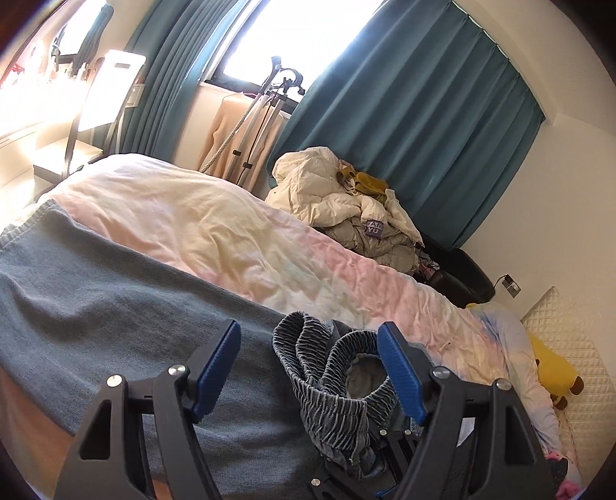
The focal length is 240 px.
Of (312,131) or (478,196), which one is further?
(478,196)

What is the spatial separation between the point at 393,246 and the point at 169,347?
1149 millimetres

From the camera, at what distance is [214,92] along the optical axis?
3.594 feet

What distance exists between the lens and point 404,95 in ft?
3.671

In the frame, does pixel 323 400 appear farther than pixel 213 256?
No

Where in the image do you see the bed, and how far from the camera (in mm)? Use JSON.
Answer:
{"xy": [216, 231], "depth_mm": 358}

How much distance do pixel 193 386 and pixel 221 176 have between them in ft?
4.769

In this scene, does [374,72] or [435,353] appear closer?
[435,353]

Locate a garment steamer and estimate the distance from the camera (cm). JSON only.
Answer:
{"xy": [270, 115], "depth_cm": 98.9}

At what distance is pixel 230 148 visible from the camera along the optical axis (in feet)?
3.966

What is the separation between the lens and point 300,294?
399 millimetres

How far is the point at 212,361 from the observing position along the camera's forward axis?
80 millimetres

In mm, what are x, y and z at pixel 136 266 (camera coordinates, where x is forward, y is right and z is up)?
(219, -196, -4)

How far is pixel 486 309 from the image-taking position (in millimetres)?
982

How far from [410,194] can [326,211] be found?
34.88 inches

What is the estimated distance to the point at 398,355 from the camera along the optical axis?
8.8cm

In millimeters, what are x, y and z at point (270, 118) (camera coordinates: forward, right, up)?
(997, -180, 716)

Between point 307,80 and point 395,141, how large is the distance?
27.22 inches

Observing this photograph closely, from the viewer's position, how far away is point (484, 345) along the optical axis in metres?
0.655

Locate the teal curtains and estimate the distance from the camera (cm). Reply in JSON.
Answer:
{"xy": [416, 127], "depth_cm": 123.4}

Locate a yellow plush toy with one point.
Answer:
(554, 369)
